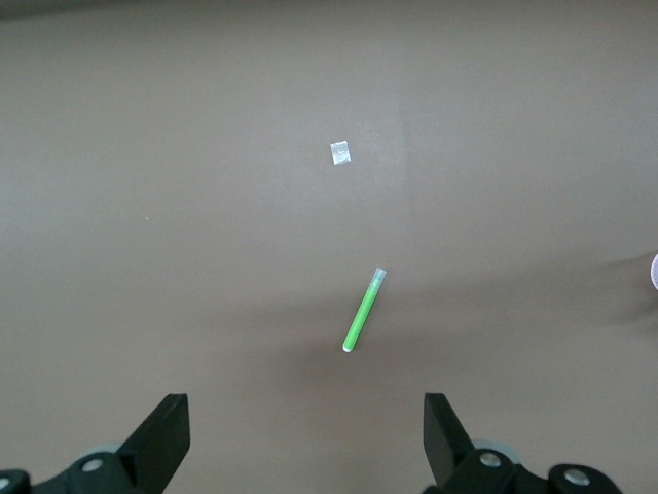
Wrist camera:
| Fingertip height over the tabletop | 41 centimeters. |
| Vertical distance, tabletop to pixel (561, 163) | 0 centimeters. |
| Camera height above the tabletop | 56 centimeters. |
